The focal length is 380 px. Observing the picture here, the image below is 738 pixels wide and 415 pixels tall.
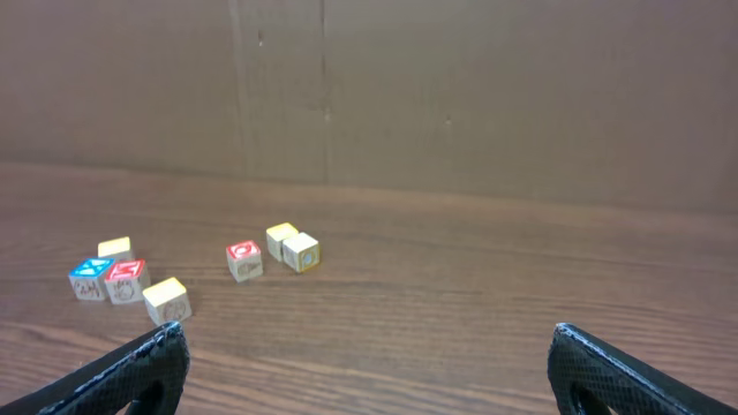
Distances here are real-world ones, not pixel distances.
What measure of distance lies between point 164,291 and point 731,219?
2.482ft

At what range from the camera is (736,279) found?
0.42 m

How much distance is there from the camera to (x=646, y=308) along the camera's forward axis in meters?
0.37

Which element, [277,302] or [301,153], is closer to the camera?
[277,302]

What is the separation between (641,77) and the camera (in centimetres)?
51.2

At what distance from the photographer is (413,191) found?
62.8cm

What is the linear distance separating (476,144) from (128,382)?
57.4cm

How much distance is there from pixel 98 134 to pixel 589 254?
0.84m

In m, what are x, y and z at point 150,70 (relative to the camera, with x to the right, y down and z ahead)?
(-0.363, -0.228, 0.626)

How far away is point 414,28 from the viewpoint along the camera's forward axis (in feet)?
1.75

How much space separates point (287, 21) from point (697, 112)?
59.9cm

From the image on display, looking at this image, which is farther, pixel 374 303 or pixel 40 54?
pixel 40 54

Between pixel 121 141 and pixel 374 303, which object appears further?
pixel 121 141

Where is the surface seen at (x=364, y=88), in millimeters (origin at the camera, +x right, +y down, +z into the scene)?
(-1, -182, 579)

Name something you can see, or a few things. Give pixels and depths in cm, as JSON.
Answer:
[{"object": "cardboard wall", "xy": [462, 93], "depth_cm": 56.0}]

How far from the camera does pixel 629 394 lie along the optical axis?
0.07 metres

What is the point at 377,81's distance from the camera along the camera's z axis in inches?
22.49

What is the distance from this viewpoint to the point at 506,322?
35.6 centimetres
